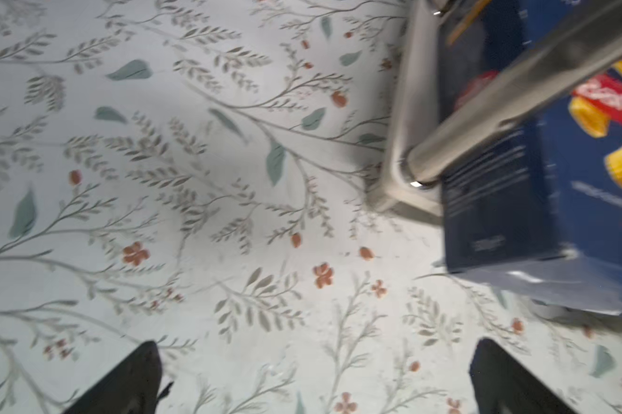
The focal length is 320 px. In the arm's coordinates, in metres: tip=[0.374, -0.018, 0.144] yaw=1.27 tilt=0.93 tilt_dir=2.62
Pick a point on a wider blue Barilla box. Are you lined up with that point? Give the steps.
Wider blue Barilla box: pixel (595, 215)
Going straight down, the gripper lands at: (262, 343)
Gap right in the image ≈ 0.124 m
Gap up in the image ≈ 0.049 m
Image right, in the arm's axes = (cos(yaw), sin(yaw)) = (cos(1.27), sin(1.27)) = (0.296, 0.955)
Image up, in the arm's axes = (-sin(yaw), cos(yaw)) = (-0.955, 0.296)
Move = gap right × image right + gap up × image up = 0.124 × (0.296, 0.955) + 0.049 × (-0.955, 0.296) = (-0.010, 0.133) m
Goal = tip + move = (0.374, -0.018) + (-0.010, 0.133) = (0.364, 0.115) m
Length of the move = √((-0.010)² + 0.133²) = 0.133 m
Lined up (within 0.02 m)? 0.133 ≥ 0.02, so no
